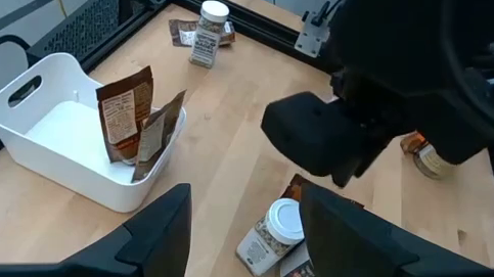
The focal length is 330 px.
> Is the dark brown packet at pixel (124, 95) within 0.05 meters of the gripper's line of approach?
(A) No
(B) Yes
A
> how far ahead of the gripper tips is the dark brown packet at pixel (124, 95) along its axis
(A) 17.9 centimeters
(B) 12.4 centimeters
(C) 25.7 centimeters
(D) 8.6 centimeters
C
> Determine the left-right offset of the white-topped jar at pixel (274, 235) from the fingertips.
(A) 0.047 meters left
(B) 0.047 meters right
B
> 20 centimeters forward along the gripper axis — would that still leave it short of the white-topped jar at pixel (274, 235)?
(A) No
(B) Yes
A
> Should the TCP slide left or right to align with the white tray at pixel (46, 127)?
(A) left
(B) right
A
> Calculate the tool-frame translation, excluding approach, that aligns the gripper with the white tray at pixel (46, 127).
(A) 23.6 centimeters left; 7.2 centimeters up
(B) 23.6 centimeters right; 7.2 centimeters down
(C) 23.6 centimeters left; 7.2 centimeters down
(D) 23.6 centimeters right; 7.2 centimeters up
C
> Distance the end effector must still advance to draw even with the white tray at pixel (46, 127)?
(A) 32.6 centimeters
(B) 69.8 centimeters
A
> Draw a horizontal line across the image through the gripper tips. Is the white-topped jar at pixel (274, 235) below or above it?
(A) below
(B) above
A
